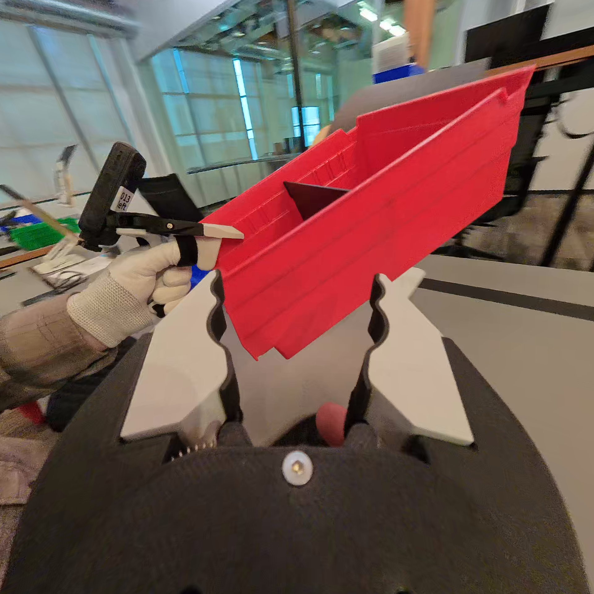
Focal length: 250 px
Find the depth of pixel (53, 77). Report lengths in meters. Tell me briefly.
The distance from the camera to pixel (53, 77) is 3.544 meters.

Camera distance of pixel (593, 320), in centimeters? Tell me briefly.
In this image, the depth of pixel (593, 320) is roughly 38.8 centimeters.

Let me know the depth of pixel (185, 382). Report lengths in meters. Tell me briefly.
The depth of pixel (185, 382) is 0.071 meters.

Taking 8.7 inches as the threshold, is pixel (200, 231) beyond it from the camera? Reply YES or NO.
YES

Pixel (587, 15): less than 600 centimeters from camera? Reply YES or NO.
YES

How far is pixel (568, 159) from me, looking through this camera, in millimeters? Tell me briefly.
From where the picture was taken, pixel (568, 159) is about 3059 millimeters away.

